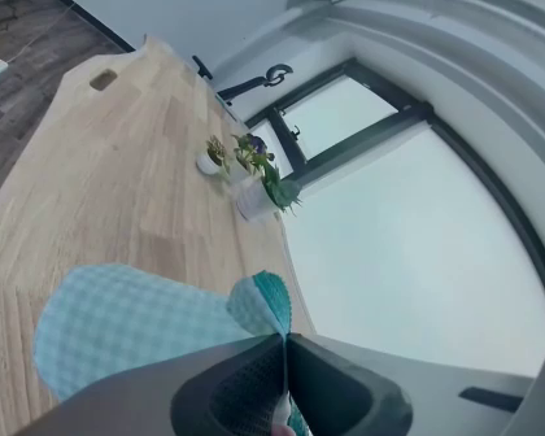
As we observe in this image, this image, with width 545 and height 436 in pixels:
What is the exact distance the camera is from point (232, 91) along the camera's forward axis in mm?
1273

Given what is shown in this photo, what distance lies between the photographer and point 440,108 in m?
0.86

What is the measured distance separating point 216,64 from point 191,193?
83.80 inches

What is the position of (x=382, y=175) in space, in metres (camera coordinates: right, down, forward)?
(0.627, -0.256, 1.038)

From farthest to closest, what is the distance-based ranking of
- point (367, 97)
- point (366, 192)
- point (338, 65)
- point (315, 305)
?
point (338, 65)
point (367, 97)
point (366, 192)
point (315, 305)

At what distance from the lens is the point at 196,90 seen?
0.74m

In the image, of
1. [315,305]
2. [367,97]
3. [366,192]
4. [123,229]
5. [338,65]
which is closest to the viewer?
[123,229]

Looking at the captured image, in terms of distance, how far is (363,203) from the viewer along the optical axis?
3.394 ft

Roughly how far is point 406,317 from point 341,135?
1.17m

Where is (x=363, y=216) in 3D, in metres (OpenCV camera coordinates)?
(0.496, -0.018, 1.006)

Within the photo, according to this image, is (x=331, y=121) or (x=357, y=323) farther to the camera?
(x=331, y=121)

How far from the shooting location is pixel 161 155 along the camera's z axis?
1.193ft

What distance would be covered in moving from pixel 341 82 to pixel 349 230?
1.36 meters

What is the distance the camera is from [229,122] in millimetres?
911

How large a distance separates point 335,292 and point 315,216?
1.512 feet

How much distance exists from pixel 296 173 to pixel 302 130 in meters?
0.52

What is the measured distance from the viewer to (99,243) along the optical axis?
185 millimetres

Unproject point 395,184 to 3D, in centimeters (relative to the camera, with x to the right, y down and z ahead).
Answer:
(67.5, -19.7, 97.9)

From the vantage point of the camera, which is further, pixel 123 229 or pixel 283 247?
pixel 283 247

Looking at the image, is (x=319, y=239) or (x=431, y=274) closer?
(x=431, y=274)

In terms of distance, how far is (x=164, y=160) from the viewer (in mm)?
364

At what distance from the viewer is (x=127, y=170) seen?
27.2cm

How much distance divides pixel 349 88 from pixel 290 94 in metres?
0.52
